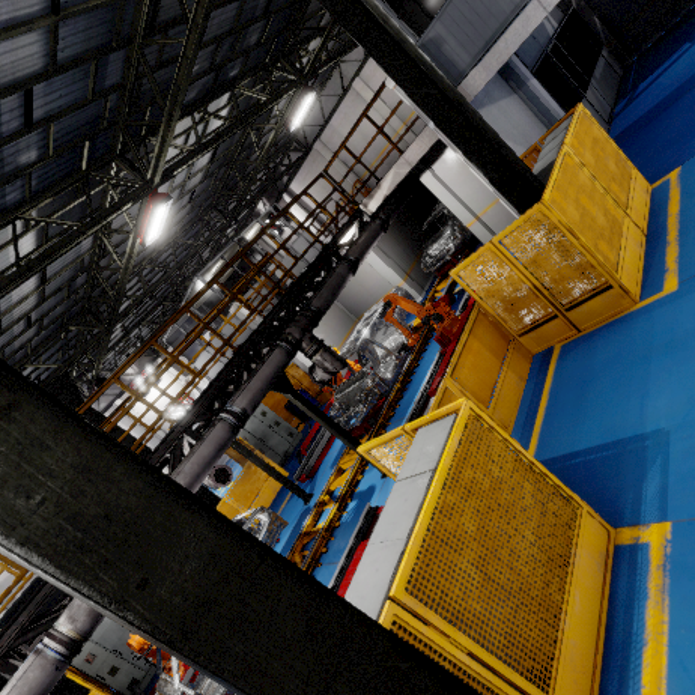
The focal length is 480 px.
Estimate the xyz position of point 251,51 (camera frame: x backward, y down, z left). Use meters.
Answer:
(-14.41, -8.27, 2.67)

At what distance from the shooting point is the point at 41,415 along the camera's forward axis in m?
1.57

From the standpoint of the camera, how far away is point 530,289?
8121 millimetres

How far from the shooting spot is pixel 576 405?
688 cm

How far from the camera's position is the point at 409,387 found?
521 inches

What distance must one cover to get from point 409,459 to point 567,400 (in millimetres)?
3618

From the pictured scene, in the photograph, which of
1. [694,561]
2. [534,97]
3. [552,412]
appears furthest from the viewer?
[534,97]

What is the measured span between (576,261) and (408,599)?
19.8 ft

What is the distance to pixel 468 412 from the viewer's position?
4.50m

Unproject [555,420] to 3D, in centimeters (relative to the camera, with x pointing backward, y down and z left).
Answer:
(-703, 111, -311)

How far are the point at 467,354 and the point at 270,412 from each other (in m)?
12.7

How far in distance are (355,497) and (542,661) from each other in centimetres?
723

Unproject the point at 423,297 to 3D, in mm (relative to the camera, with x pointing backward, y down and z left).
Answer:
(-19400, -1922, -3073)

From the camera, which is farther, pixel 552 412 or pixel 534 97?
pixel 534 97

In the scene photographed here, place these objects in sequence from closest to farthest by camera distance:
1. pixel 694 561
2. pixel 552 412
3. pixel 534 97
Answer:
1. pixel 694 561
2. pixel 552 412
3. pixel 534 97

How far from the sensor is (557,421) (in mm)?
6970

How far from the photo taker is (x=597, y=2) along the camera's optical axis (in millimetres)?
18041

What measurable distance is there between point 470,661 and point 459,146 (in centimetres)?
703

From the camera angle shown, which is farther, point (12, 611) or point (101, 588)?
point (12, 611)

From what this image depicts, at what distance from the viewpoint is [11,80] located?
24.9 feet

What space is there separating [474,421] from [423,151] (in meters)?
9.08

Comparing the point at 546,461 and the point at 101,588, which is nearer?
the point at 101,588

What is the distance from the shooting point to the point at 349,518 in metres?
10.4
